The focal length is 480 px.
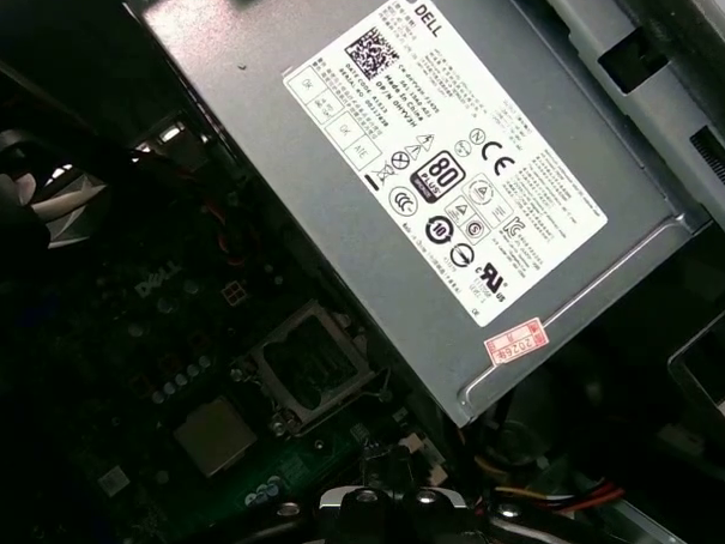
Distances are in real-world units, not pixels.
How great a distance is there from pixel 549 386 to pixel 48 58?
0.27m

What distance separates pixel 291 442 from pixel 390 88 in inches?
7.64

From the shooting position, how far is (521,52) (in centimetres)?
12.0

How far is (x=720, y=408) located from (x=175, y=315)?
0.23m

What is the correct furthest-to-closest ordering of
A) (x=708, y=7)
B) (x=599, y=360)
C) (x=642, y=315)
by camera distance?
(x=599, y=360) > (x=642, y=315) > (x=708, y=7)

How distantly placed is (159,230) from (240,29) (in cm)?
16.1

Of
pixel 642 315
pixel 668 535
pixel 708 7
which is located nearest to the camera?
pixel 708 7

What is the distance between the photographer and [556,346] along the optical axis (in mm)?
116

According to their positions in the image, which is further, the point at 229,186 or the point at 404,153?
the point at 229,186

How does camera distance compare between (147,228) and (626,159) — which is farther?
(147,228)

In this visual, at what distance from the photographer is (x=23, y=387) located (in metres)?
0.24

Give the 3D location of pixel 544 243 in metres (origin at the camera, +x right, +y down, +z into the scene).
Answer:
(0.045, -0.007, 0.117)

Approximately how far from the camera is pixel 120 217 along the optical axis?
0.20m

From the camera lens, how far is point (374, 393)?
0.826 ft

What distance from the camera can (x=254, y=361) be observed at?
245 millimetres

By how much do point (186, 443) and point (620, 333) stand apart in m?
0.23

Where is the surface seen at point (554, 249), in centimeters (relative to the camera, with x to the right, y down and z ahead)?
(4.7, -0.5, 11.7)

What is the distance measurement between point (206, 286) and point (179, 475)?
0.10m

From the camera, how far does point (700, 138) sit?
0.11m

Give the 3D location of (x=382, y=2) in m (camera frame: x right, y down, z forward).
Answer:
(0.005, -0.067, 0.118)

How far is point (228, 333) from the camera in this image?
0.816ft

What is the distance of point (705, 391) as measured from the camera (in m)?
0.12

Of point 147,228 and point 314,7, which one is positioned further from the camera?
point 147,228
